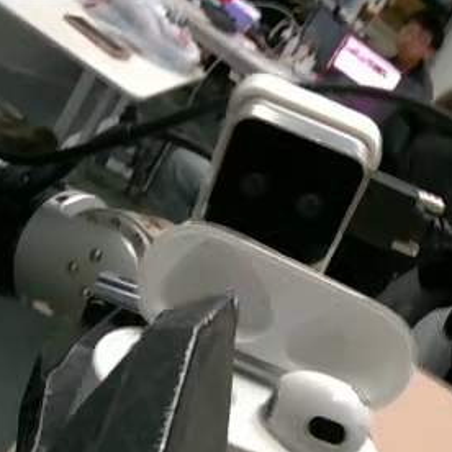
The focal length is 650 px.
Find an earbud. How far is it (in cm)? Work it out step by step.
Pixel: (328, 406)
Edge pixels: (272, 401), (365, 437)
Apparent size = √((365 - 272)² + (437 - 401)²) = 100 px
Actual size ≈ 2.2 cm
Depth = focal length × actual size / apparent size = 650 × 2.2 / 100 = 14.3 cm
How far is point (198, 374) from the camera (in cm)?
7.3
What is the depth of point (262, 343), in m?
0.153
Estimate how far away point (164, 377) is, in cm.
7.0
